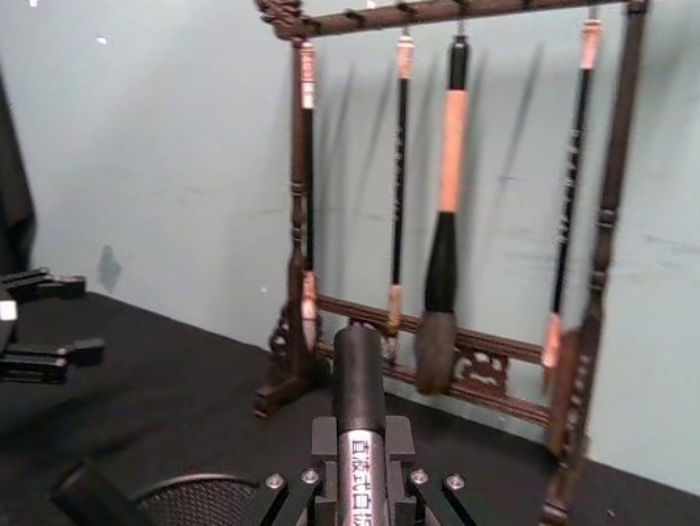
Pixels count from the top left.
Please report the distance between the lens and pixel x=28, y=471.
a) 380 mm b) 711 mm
a
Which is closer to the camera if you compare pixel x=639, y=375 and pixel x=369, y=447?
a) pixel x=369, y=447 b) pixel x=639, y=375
a
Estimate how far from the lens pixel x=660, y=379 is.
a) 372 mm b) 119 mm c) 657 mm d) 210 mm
a
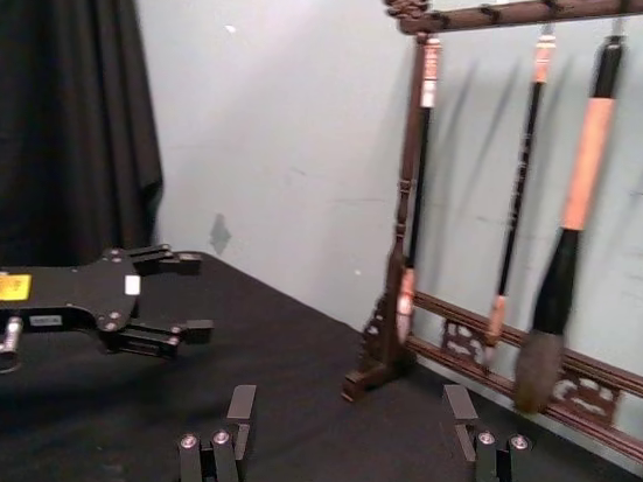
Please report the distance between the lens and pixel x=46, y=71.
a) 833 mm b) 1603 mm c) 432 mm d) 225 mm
a
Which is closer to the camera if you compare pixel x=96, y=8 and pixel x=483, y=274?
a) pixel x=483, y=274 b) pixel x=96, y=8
a
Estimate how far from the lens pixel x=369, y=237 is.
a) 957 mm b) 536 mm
b
